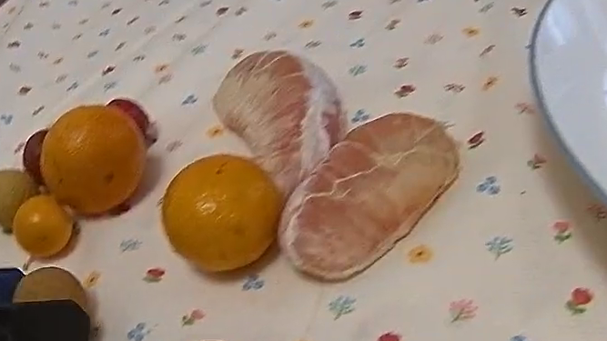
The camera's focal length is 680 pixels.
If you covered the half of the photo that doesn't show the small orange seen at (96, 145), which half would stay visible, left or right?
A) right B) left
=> B) left
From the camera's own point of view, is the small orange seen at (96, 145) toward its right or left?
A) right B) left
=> B) left
